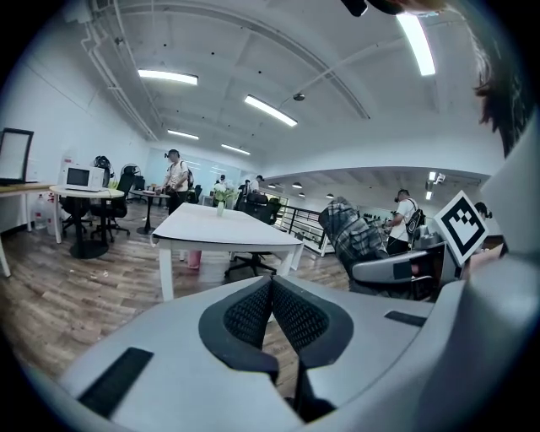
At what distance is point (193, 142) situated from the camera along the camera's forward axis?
5.450m

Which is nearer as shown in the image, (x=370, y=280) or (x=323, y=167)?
(x=370, y=280)

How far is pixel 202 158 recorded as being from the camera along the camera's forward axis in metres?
5.809

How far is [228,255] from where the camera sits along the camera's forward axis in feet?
6.939

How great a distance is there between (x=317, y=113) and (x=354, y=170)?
80.88 inches

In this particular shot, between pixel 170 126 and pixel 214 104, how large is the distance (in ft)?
10.872

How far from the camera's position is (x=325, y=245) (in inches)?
124.06

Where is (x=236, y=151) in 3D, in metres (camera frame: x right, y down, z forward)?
(-1.850, -3.601, 6.564)

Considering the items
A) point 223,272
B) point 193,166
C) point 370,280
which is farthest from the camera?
point 193,166

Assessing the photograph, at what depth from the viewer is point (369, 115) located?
7.240 feet

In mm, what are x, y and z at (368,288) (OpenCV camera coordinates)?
(126, 93, 126)

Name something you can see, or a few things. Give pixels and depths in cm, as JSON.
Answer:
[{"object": "umbrella", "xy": [353, 234], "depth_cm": 16.7}]

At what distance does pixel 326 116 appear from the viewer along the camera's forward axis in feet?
10.307

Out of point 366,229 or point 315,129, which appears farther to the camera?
point 315,129

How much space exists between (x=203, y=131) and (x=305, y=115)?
518.8cm

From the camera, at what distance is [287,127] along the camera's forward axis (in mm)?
4447

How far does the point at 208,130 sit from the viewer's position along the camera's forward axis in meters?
5.370

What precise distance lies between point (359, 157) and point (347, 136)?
809 millimetres
